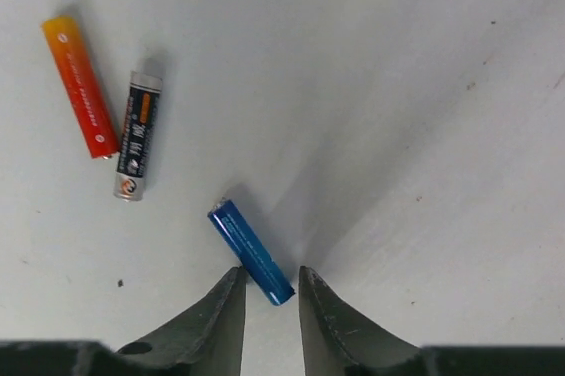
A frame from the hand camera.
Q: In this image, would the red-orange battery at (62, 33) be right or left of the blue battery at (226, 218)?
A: left
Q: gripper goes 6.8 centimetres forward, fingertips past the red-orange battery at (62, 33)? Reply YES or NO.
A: YES.
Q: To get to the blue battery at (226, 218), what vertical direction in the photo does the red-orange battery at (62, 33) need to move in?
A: down
